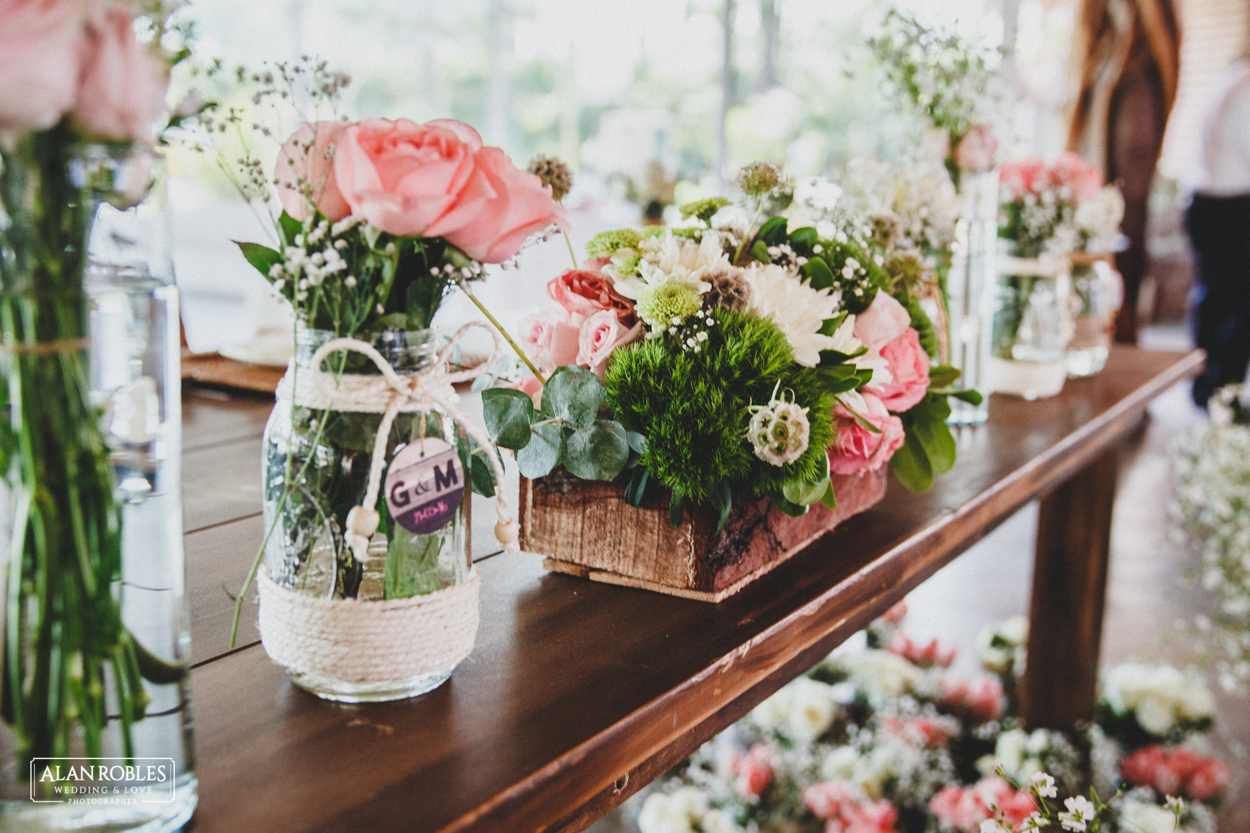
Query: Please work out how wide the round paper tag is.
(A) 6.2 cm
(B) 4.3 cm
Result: (B)
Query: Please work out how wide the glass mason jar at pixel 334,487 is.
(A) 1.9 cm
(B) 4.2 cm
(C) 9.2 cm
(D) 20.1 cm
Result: (C)
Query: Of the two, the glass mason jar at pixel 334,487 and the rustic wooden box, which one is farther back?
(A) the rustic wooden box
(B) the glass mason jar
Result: (A)
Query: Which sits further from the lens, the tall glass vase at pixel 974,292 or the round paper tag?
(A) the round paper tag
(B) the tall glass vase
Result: (B)
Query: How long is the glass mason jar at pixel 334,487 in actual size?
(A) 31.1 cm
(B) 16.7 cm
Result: (B)
